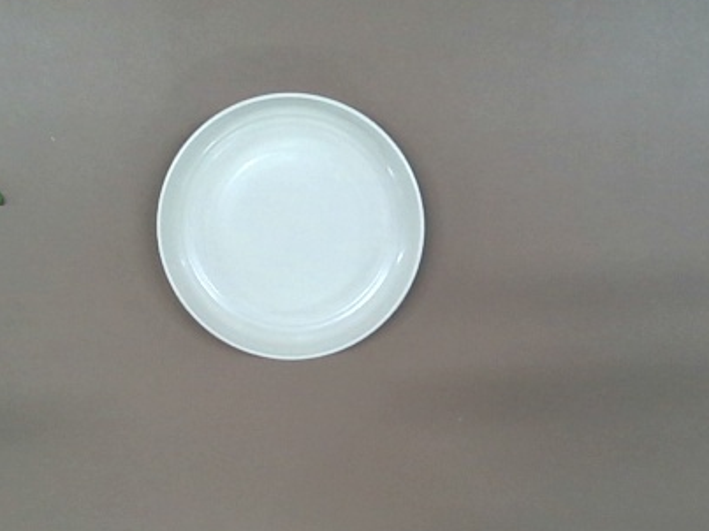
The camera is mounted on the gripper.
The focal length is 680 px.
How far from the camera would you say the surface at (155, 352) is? ~54.1 cm
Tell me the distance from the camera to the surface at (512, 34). ~51.6 cm
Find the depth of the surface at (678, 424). ~58.1 cm
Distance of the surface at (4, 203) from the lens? ~51.2 cm
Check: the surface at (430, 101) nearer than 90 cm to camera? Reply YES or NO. YES
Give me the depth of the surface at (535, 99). ~52.5 cm
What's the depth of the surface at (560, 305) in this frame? ~55.5 cm
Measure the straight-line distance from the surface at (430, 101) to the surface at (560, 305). ~19.3 cm
